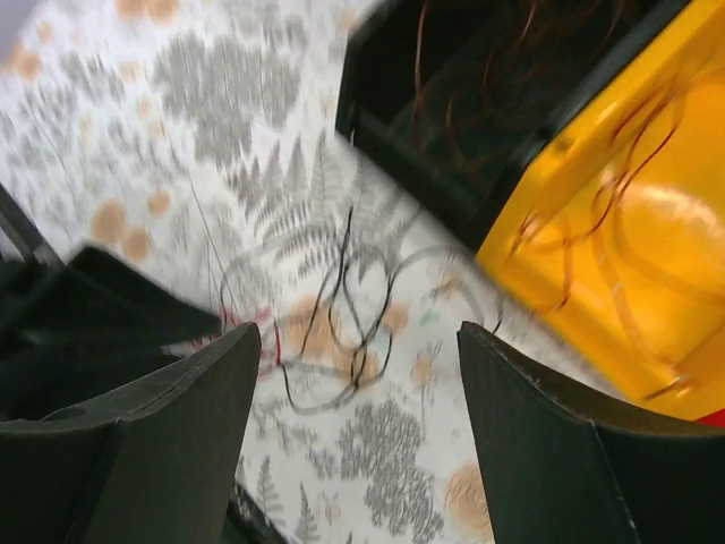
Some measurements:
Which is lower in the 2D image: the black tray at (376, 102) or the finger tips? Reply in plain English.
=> In the 2D image, the finger tips appear lower than the black tray at (376, 102).
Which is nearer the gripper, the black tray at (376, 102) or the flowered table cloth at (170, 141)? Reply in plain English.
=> Closer one's the black tray.
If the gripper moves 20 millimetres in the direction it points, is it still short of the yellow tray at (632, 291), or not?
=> yes
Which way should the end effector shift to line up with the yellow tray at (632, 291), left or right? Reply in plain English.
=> That's right.
